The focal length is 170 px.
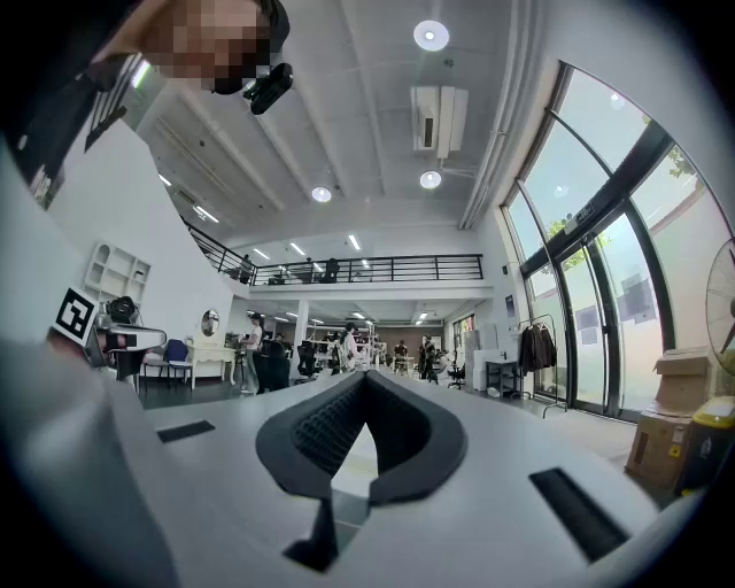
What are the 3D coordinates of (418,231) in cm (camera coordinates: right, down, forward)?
(157.4, -182.3, 525.1)

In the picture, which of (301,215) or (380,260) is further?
(301,215)

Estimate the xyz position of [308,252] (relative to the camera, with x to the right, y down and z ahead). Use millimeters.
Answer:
(-2935, -1788, 8090)

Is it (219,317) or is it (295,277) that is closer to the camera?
(219,317)

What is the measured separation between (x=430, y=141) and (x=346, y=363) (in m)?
4.325

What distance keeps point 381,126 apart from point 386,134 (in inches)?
9.74

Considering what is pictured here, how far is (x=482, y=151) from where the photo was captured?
322.5cm

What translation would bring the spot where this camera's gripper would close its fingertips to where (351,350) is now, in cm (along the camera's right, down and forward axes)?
(-29.1, 104.1, 285.2)

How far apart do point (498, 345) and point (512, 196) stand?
3551 millimetres

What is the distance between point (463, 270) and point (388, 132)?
416.5 centimetres

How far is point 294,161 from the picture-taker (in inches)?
175.80

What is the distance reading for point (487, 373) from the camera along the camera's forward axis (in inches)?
132.32

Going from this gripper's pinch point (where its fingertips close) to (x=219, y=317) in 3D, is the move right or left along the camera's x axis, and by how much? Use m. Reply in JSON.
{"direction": "left", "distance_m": 3.246}

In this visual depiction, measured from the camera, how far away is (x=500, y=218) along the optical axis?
3.472 m

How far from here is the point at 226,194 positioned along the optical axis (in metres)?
5.223

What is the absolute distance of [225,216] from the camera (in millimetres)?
6462

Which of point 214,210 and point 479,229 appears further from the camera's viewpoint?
point 214,210

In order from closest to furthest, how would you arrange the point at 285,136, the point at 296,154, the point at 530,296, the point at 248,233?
1. the point at 530,296
2. the point at 285,136
3. the point at 296,154
4. the point at 248,233

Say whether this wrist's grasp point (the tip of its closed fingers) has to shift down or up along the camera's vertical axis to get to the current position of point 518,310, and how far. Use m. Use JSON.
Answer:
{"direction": "down", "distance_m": 0.387}

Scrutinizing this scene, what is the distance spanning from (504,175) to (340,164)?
441.6 centimetres

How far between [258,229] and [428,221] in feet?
22.867

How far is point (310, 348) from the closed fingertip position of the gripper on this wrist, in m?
4.244

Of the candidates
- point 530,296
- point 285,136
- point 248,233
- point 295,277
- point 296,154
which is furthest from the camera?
point 248,233

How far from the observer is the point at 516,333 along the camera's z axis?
2842 millimetres

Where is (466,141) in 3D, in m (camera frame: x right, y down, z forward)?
(2.391, -3.595, 3.151)

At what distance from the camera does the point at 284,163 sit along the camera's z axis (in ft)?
14.885

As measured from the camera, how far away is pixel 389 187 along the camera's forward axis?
16.932 feet
